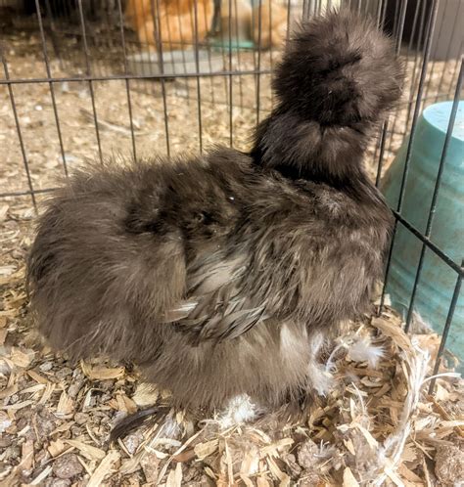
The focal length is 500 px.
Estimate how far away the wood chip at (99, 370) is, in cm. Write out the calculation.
Edges: (81, 368), (124, 373)
True size ≈ 4.0 cm
Apparent size = √((124 − 81)² + (373 − 368)²) = 43 px
Distance from the camera = focal length × true size / apparent size = 500 × 4.0 / 43 = 46.5 cm
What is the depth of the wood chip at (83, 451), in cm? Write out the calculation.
Edges: (65, 441), (104, 456)
True size ≈ 3.3 cm
Apparent size = √((104 − 65)² + (456 − 441)²) = 42 px
Distance from the camera = focal length × true size / apparent size = 500 × 3.3 / 42 = 39.3 cm
